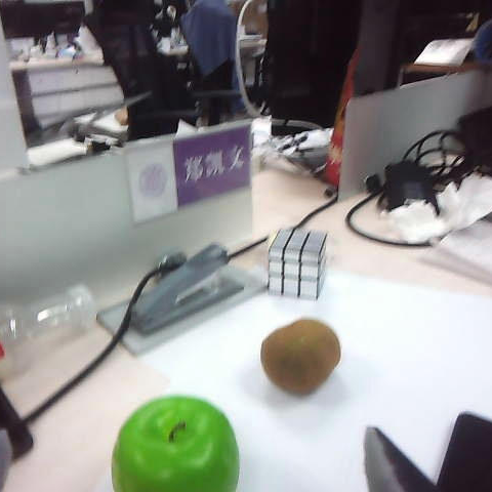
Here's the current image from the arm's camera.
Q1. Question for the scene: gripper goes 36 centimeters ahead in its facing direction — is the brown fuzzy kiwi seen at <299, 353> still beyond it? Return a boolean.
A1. False

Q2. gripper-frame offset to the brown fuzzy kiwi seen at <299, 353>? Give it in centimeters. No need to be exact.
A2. The fingertips will meet the brown fuzzy kiwi seen at <299, 353> after a gripper-frame move of 6 centimeters right, 18 centimeters down and 22 centimeters forward.

